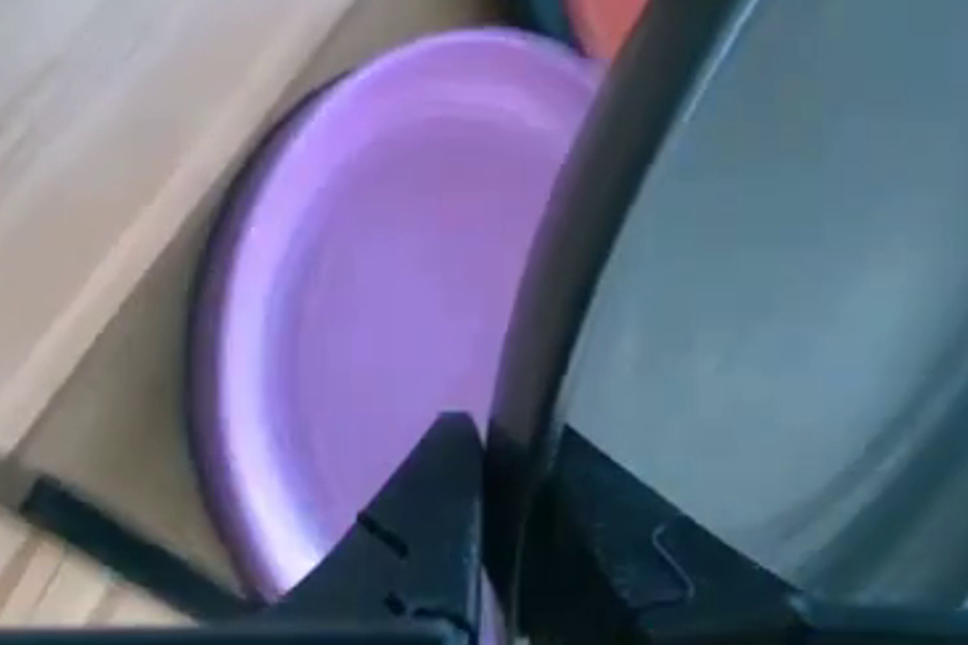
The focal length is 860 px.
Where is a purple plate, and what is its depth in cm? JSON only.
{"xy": [374, 236], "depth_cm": 25.8}
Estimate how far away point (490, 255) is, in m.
0.29
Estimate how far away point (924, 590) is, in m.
0.18
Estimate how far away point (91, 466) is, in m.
0.23
